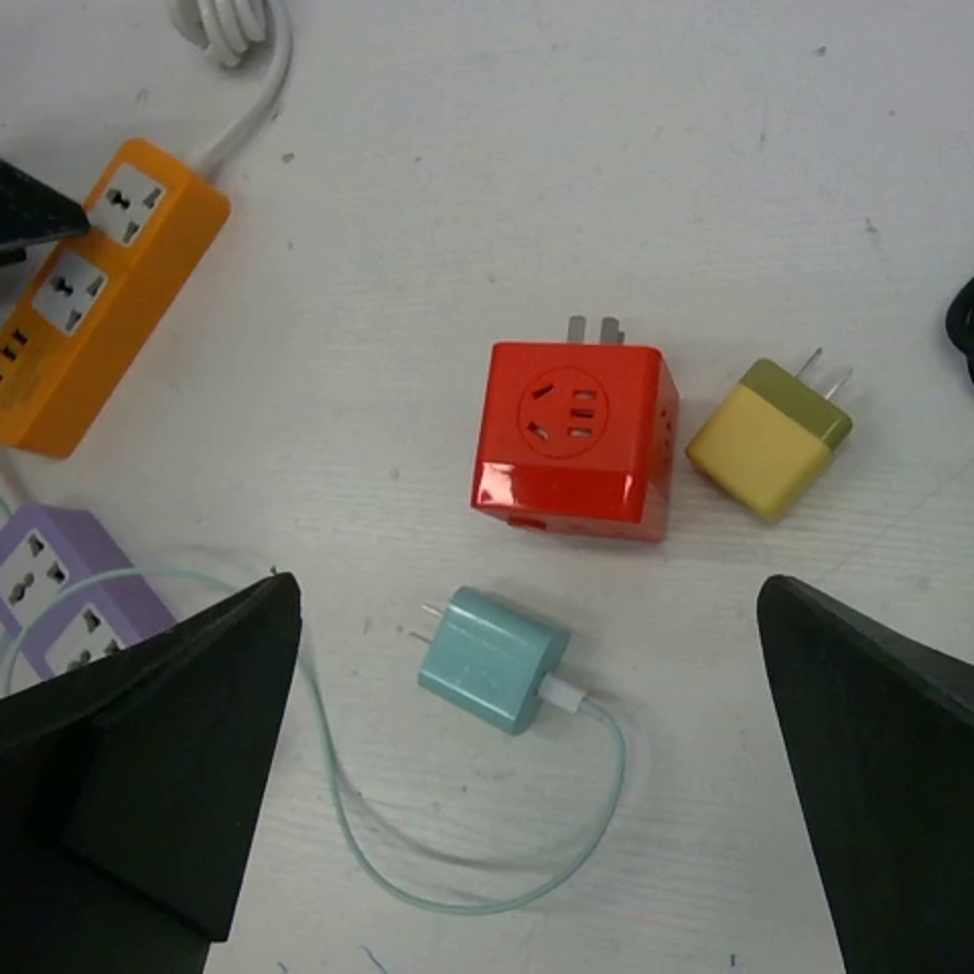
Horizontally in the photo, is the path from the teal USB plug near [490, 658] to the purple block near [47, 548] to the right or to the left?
Left.
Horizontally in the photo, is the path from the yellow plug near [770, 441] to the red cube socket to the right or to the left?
Left.
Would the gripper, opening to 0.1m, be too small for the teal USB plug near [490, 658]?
No.
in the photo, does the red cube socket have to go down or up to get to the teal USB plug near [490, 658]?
Down.
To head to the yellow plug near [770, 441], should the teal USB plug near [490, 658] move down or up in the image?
Up.
